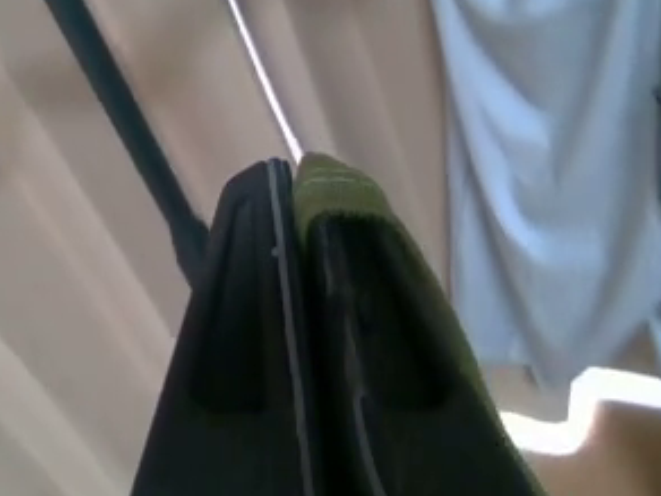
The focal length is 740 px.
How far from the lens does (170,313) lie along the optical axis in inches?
31.95

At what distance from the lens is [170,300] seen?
2.619 feet

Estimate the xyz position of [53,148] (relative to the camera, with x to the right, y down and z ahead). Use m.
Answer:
(-0.254, -0.091, 0.647)

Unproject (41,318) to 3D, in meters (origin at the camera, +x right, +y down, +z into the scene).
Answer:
(-0.307, 0.075, 0.756)

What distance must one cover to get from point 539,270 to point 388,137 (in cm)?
19.8

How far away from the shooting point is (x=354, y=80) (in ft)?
2.342

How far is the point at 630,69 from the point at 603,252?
20.2 centimetres

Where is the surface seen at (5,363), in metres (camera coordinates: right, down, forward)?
(-0.356, 0.127, 0.775)

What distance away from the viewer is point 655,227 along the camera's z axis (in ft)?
1.978

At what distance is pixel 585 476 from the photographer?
118.7 cm

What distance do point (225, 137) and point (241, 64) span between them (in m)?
0.074

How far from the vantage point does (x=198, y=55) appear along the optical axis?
0.638 metres

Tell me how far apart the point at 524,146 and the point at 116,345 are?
0.474 metres

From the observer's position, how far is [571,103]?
0.620m

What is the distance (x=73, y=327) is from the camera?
2.548 ft

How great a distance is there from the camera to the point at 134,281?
2.500ft

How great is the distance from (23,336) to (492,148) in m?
0.522

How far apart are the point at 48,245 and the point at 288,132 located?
260 millimetres
